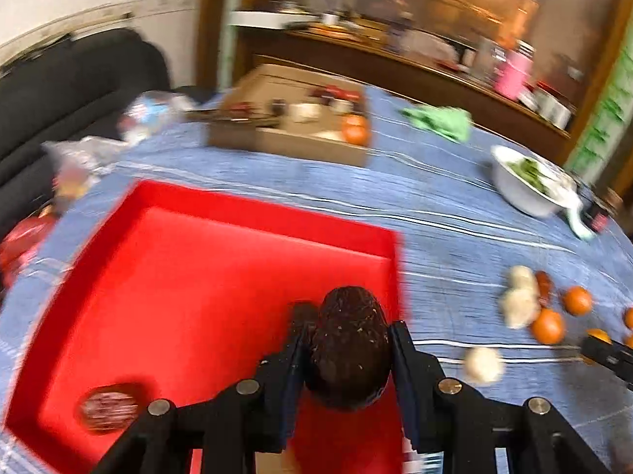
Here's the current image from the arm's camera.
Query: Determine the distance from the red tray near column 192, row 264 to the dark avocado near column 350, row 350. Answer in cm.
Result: Around 16.6 cm.
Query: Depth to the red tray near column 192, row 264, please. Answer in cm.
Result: Around 21.0 cm.
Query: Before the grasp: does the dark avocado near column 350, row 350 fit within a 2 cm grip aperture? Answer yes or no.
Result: No.
